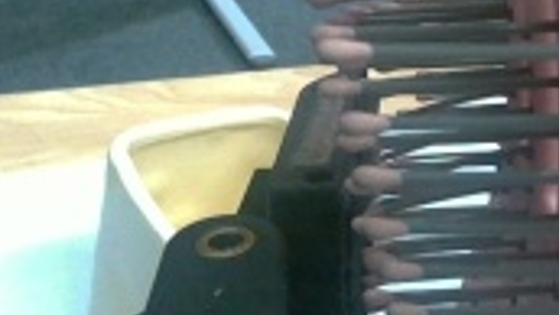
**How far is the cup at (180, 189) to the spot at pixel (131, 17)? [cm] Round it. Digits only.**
150

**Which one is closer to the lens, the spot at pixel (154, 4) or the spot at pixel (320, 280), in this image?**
spot at pixel (320, 280)

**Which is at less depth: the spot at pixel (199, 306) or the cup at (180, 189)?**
spot at pixel (199, 306)

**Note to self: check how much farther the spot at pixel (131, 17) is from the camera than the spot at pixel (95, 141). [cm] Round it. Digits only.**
127

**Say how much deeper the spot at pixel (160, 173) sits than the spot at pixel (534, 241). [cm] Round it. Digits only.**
22

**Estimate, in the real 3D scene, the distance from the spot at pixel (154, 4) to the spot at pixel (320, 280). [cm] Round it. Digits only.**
179

